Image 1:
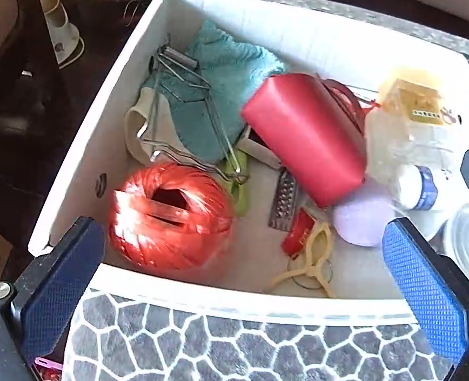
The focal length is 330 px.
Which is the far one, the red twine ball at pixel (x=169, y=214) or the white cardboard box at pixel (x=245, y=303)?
red twine ball
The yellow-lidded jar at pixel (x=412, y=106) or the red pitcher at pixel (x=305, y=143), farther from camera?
yellow-lidded jar
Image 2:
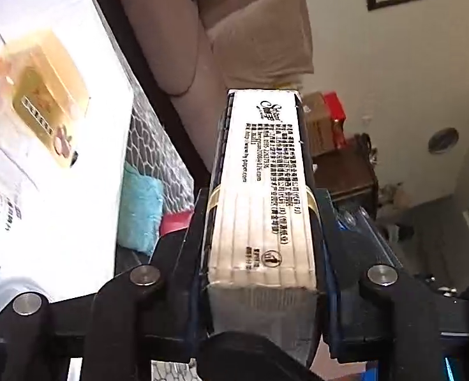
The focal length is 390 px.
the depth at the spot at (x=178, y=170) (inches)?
31.4
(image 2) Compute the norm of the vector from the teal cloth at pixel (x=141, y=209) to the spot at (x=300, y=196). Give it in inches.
18.3
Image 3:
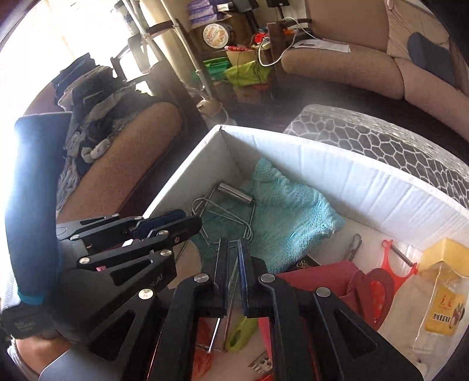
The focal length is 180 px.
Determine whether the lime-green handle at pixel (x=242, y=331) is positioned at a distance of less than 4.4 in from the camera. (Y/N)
N
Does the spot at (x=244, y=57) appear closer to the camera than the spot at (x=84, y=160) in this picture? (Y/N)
N
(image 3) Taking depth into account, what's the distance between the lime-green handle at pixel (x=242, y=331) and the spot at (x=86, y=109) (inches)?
32.8
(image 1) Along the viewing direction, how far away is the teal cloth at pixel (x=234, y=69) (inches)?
14.5
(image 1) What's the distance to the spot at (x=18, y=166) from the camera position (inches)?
30.1
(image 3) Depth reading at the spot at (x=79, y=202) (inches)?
18.0
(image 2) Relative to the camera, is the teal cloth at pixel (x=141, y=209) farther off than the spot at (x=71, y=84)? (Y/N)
Y
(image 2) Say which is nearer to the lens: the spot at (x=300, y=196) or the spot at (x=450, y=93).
spot at (x=300, y=196)
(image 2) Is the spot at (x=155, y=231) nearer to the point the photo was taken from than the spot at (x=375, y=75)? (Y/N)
Y
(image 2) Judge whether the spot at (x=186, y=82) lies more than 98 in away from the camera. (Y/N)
N
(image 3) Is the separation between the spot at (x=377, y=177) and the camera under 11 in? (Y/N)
Y
